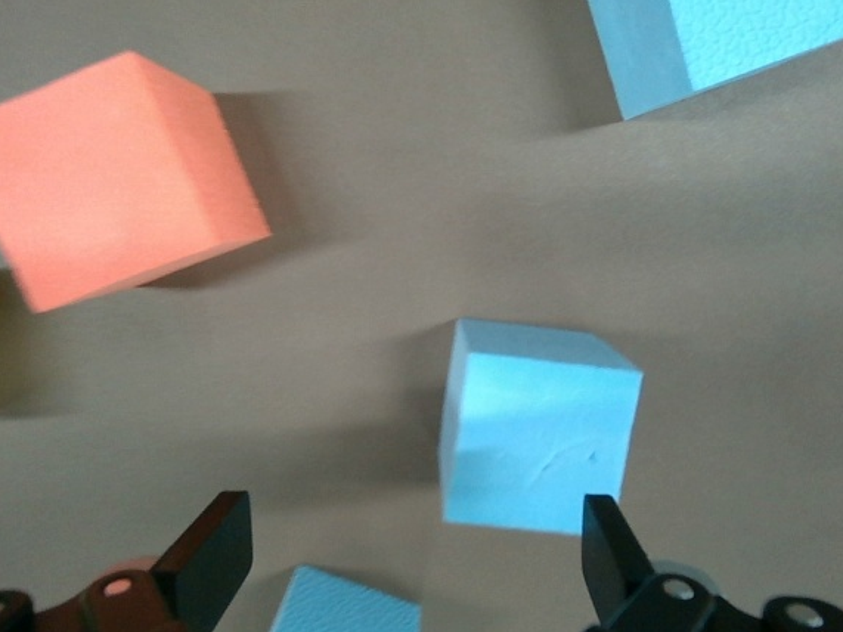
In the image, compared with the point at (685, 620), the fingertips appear higher.
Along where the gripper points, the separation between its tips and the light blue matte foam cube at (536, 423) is 3.5 centimetres.
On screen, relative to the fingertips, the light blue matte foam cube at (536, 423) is higher.
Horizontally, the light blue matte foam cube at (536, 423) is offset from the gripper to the right.
